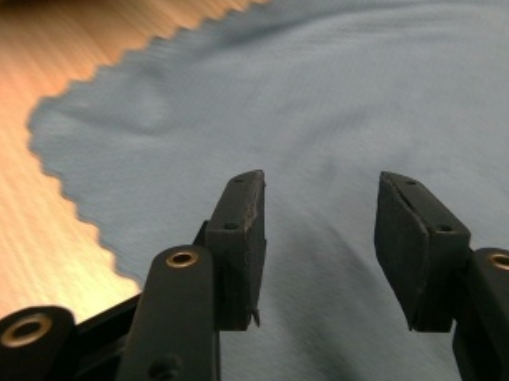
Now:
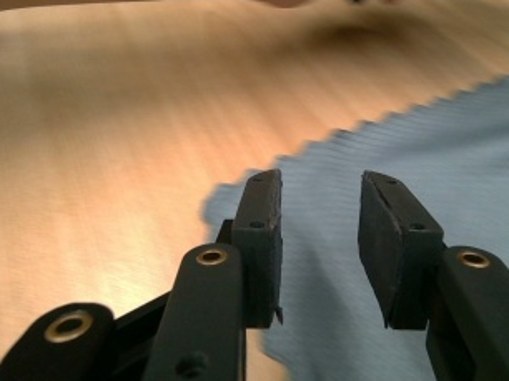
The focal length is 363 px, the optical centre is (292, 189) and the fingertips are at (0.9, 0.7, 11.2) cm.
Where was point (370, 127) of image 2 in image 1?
[184, 34]
